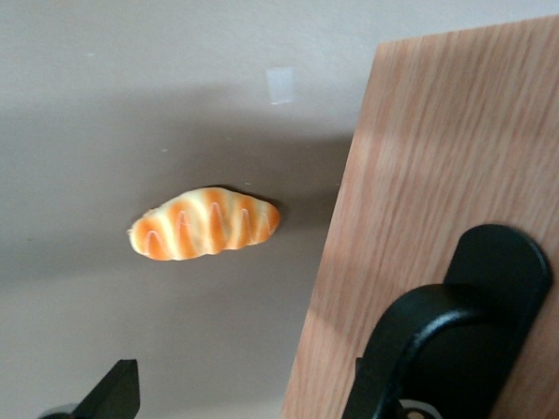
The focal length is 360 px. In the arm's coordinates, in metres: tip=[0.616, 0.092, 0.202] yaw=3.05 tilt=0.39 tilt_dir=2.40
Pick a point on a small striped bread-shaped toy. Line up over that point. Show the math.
Small striped bread-shaped toy: pixel (207, 220)
Spot straight below the gripper: (192, 219)
Error right in the picture ≈ 0.013 m
Error up in the picture ≈ -0.002 m
Picture right, in the arm's axes = (cos(yaw), sin(yaw)) = (cos(3.05), sin(3.05)) = (-0.996, 0.091)
Picture up, in the arm's axes = (-sin(yaw), cos(yaw)) = (-0.091, -0.996)
Move = error right * picture right + error up * picture up = 0.013 * (-0.996, 0.091) + (-0.002) * (-0.091, -0.996) = (-0.013, 0.003) m
New position = tip + move = (0.616, 0.092) + (-0.013, 0.003) = (0.603, 0.095) m
Length of the move = sqrt((-0.013)^2 + 0.003^2) = 0.013 m
Lined up already (within 0.02 m)? 0.013 < 0.02, so yes
